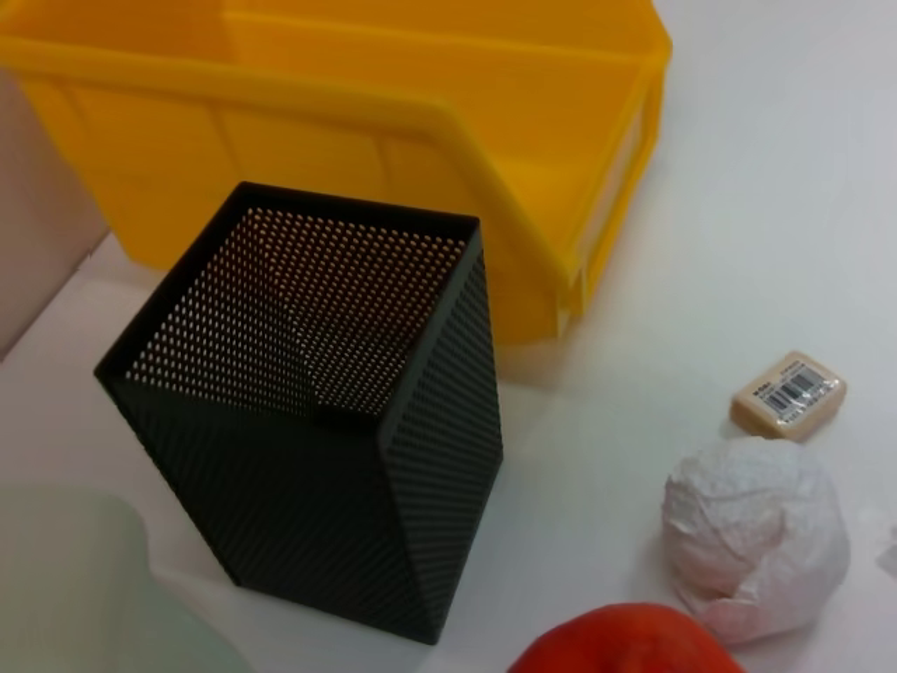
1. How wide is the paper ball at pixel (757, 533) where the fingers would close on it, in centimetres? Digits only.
4.9
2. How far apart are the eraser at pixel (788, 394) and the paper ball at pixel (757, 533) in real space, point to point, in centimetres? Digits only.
7.5
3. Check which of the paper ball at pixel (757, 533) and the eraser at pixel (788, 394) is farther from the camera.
eraser
